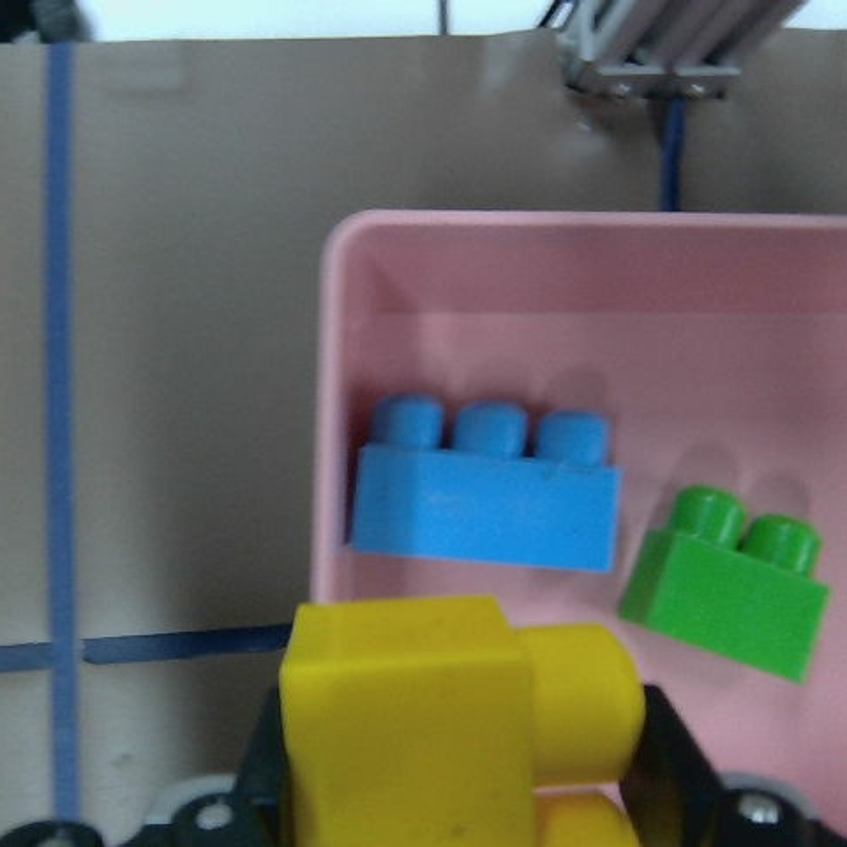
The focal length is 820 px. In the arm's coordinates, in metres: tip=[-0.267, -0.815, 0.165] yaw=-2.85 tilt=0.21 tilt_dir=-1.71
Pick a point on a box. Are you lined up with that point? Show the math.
Box: pixel (775, 360)
Where the gripper would land: (472, 720)
Gap right in the image ≈ 0.154 m
Gap up in the image ≈ 0.097 m
Image right, in the arm's axes = (cos(yaw), sin(yaw)) = (cos(-2.85), sin(-2.85)) = (-0.958, -0.287)
Image up, in the arm's axes = (-sin(yaw), cos(yaw)) = (0.287, -0.958)
Move = gap right * image right + gap up * image up = 0.154 * (-0.958, -0.287) + 0.097 * (0.287, -0.958) = (-0.120, -0.137) m
Goal = tip + move = (-0.267, -0.815) + (-0.120, -0.137) = (-0.387, -0.952) m
Distance to move = sqrt((-0.120)^2 + (-0.137)^2) = 0.182 m
Lined up (within 0.02 m)? 0.182 >= 0.02, so no
